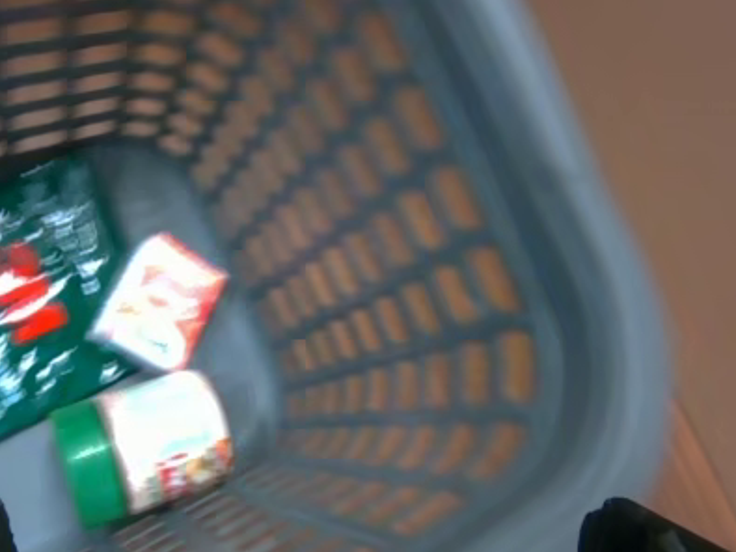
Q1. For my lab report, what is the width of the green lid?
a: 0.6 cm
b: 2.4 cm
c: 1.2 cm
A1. b

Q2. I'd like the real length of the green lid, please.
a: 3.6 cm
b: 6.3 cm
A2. b

